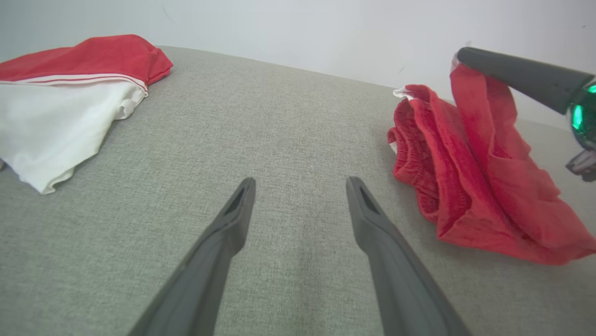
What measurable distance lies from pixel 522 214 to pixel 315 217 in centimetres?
13.6

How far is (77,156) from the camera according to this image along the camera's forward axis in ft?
0.559

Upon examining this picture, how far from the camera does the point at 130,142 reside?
0.197 metres

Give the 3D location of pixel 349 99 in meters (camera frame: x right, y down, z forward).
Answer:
(0.075, -0.112, 0.323)

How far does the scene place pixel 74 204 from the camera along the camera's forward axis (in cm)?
15.3

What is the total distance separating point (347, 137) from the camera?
0.813 ft

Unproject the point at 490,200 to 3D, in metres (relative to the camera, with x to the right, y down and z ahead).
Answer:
(0.126, 0.015, 0.142)

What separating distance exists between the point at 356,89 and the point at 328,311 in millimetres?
332

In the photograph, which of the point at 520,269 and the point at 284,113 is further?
the point at 284,113

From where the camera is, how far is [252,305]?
134mm

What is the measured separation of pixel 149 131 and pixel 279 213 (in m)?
0.149

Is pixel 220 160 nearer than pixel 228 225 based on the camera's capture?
No

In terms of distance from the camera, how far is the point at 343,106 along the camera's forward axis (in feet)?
0.989

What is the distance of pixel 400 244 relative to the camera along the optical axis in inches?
2.81

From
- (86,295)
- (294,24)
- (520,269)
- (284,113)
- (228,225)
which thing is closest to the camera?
(228,225)

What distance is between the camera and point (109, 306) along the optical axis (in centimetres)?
12.3

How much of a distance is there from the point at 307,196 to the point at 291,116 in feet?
0.369

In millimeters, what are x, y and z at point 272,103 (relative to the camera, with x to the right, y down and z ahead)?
(-30, -90, 275)

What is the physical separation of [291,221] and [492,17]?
67.6 centimetres

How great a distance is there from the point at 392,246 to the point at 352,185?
0.035 metres

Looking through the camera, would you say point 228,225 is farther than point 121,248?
No

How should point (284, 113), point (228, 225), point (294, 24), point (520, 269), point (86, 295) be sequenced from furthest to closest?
point (294, 24), point (284, 113), point (520, 269), point (86, 295), point (228, 225)

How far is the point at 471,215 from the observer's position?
14.1cm
